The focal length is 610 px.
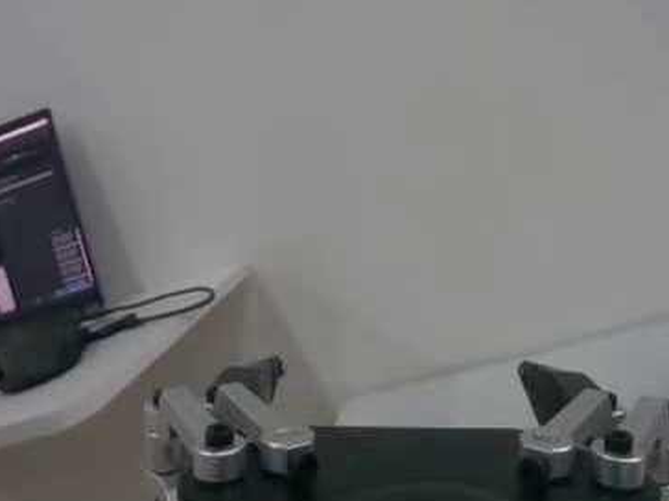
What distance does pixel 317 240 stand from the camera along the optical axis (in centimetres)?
74.9

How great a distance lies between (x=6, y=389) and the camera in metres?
0.537

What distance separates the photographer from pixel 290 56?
702mm

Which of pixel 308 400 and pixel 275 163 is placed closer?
pixel 275 163

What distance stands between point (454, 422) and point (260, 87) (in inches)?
17.23

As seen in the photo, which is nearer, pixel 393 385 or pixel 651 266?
pixel 651 266

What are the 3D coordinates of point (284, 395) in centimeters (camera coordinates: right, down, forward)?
(-6.4, 18.9, 81.2)

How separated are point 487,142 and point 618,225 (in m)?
0.175

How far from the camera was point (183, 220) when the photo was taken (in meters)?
0.785

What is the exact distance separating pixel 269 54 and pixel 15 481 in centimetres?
73.0

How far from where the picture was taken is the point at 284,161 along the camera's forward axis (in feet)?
2.411

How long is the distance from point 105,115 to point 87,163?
69 mm

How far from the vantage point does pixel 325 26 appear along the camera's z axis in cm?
68.4

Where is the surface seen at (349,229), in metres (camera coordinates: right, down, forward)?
(0.019, -0.026, 0.737)

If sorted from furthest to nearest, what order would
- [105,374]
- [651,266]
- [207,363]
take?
[207,363] > [651,266] > [105,374]

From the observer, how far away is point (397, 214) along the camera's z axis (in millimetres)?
718

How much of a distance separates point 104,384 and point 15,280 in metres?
0.391

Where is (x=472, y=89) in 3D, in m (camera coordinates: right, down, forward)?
(0.155, -0.181, 0.662)

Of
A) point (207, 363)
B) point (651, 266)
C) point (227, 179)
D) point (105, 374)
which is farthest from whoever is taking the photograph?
point (207, 363)

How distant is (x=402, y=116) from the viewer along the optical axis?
68.8 centimetres

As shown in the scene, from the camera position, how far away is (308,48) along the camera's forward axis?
694mm

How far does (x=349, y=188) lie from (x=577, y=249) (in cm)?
27.5
